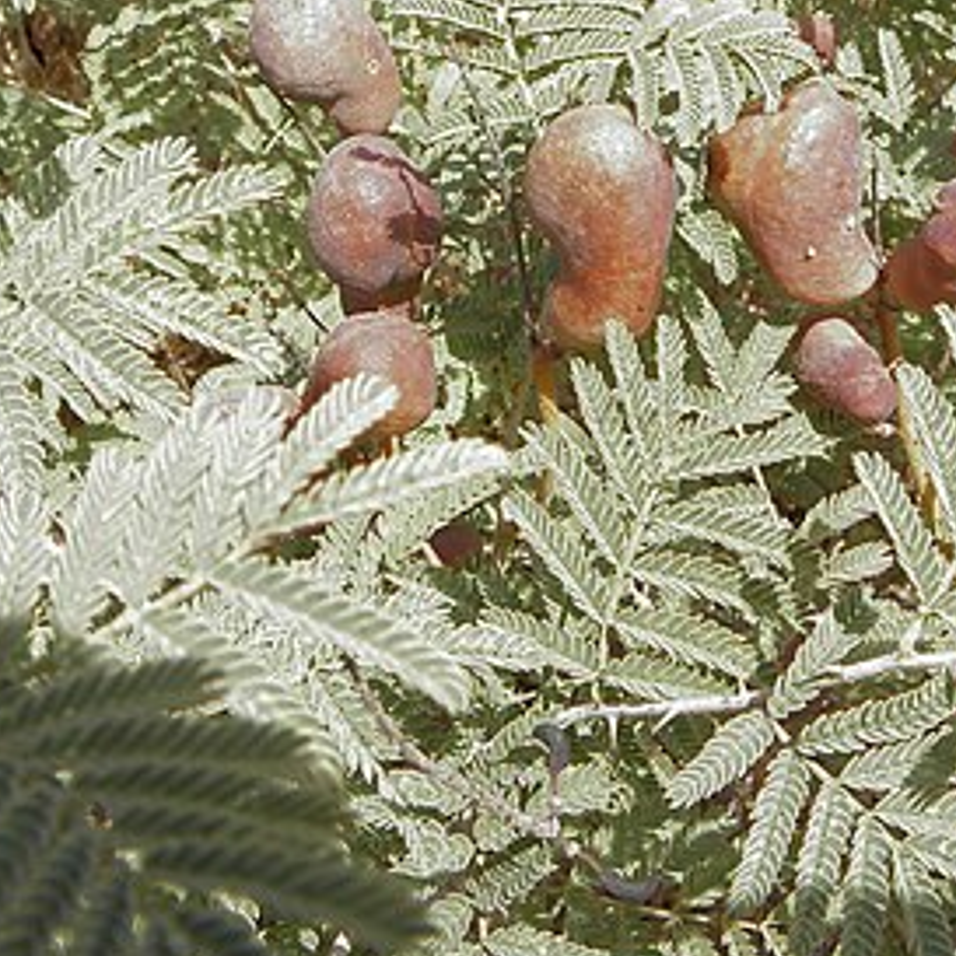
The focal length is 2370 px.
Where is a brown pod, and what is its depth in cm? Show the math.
Location: (600, 222)
Edge pixels: (597, 106), (600, 337)
Size in the image = √((600 − 597)² + (337 − 106)²) = 231 px
Actual size ≈ 2.8 cm
Depth = focal length × actual size ÷ size in the image = 2370 × 2.8 ÷ 231 = 28.7 cm
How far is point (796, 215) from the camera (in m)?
0.30
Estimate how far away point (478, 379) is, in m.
0.35
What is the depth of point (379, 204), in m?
0.30
